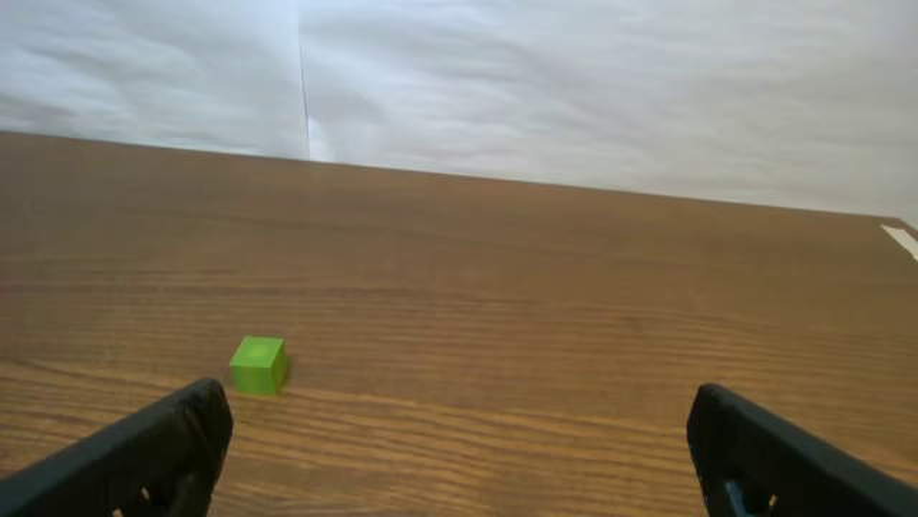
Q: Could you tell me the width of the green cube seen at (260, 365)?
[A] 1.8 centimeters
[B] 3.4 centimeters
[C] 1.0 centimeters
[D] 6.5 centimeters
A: [B] 3.4 centimeters
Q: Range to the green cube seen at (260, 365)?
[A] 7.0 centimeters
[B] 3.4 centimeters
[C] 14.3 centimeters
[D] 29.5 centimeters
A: [D] 29.5 centimeters
